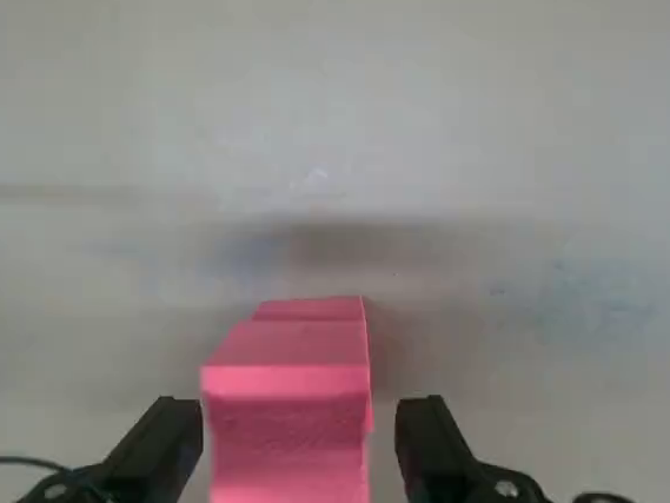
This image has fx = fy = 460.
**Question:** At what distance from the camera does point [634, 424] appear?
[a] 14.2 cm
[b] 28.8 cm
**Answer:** [b]

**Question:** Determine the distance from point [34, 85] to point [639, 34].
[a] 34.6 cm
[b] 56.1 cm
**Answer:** [a]

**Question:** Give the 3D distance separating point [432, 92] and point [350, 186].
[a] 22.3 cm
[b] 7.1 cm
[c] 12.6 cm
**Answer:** [b]

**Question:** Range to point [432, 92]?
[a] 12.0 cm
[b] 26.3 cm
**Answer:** [b]

